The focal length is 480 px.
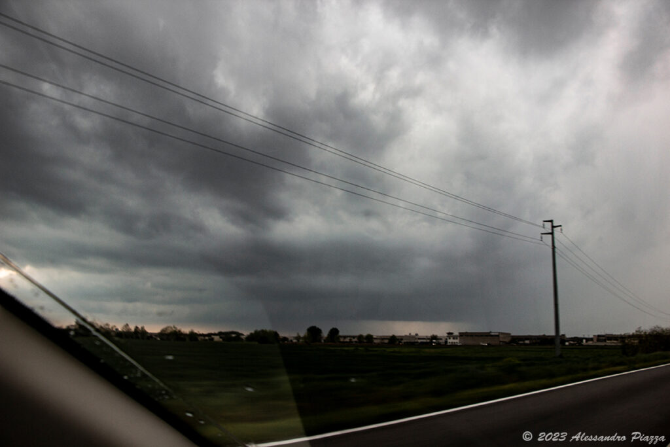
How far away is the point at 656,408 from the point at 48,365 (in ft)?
45.3

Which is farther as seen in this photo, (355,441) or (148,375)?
(355,441)

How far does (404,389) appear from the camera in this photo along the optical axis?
1664 cm

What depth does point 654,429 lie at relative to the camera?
8.88 meters

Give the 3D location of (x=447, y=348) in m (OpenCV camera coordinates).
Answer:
(14.91, 16.51, 62.94)

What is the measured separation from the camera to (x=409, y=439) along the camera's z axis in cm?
762

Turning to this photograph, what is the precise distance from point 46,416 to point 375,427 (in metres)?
7.43

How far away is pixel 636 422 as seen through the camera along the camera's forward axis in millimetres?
9555

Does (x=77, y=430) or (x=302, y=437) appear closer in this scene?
(x=77, y=430)

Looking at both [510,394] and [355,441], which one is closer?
[355,441]

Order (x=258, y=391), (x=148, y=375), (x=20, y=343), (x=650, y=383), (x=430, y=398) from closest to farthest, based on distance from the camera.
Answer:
(x=20, y=343)
(x=148, y=375)
(x=258, y=391)
(x=430, y=398)
(x=650, y=383)

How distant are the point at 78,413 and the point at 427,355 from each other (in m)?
40.3

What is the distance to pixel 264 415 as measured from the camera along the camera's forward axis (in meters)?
7.28

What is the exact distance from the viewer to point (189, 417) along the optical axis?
3000mm

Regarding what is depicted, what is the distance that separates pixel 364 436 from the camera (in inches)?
310

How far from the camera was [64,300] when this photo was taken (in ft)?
8.39

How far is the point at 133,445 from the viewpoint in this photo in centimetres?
257

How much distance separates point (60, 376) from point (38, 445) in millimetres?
323

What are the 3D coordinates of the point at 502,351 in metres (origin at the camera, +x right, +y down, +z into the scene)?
(21.33, 16.28, 60.78)

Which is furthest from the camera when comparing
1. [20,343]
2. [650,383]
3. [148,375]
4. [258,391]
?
[650,383]

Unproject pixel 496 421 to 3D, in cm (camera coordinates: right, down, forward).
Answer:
(324, 399, 958)

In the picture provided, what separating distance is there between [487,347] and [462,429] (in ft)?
229

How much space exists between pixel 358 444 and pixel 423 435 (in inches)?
55.6
